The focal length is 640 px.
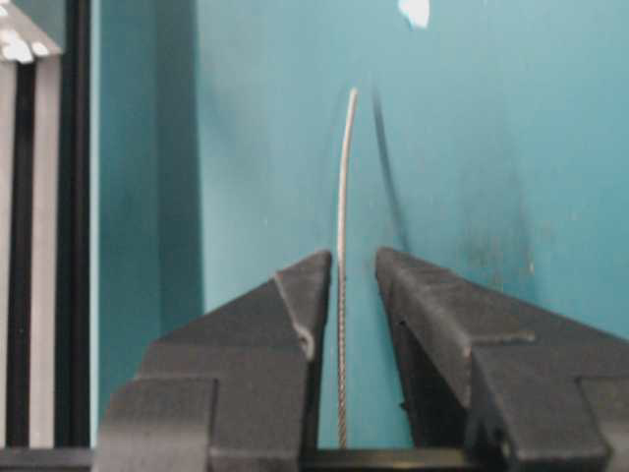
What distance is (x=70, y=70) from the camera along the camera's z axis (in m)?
0.178

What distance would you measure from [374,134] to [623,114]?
7.4 cm

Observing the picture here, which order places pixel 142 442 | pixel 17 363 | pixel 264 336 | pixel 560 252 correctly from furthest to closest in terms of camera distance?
pixel 560 252, pixel 17 363, pixel 264 336, pixel 142 442

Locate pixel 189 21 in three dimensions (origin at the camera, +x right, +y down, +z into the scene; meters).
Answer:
(-0.040, -0.074, 0.211)

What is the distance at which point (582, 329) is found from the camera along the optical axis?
0.297ft

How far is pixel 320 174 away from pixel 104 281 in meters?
0.075

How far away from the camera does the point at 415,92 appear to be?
0.198 metres

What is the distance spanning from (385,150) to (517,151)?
0.039 metres

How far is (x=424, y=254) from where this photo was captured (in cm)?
18.9

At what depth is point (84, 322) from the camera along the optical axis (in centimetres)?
17.3

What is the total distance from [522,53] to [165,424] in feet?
0.557

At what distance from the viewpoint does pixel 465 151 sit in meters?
0.193

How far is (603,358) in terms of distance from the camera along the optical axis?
83 mm

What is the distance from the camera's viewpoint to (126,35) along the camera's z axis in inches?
8.36

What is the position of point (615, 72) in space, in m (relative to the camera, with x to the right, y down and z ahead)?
(0.092, -0.052, 0.193)

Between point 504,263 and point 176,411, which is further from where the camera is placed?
point 504,263
